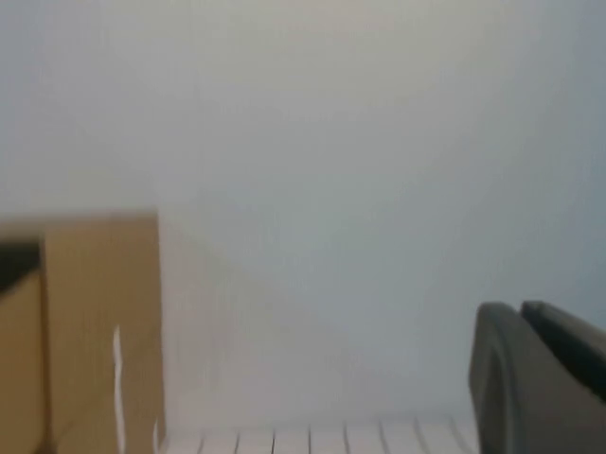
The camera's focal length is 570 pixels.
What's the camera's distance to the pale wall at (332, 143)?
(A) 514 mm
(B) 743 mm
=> B
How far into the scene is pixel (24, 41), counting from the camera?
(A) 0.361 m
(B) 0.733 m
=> B
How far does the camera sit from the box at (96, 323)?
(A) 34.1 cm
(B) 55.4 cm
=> B
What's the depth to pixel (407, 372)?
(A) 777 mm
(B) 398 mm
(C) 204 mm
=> A
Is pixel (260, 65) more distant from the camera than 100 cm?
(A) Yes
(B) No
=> B
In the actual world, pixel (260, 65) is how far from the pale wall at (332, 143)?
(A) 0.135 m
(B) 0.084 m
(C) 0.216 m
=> A
